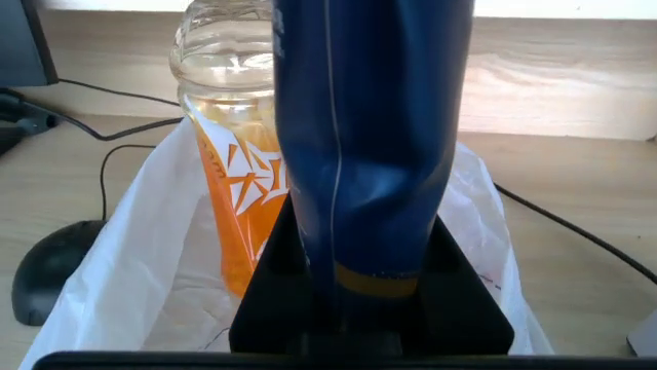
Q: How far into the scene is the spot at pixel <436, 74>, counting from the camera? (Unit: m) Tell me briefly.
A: From where the picture was taken, the spot at pixel <436, 74> is about 0.048 meters away.
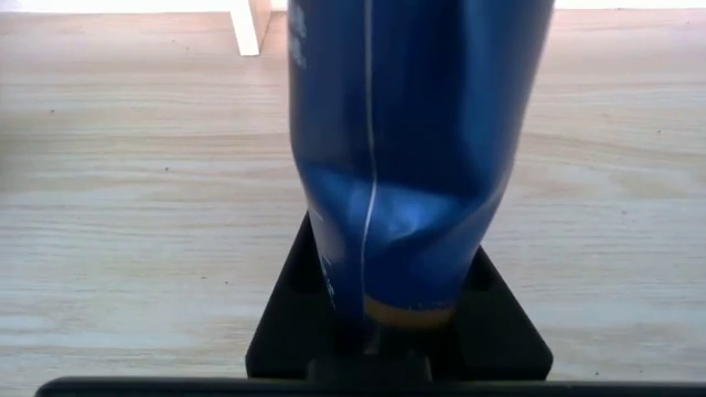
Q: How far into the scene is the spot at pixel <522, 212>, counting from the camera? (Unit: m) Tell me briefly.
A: From where the picture was taken, the spot at pixel <522, 212> is about 0.223 meters away.
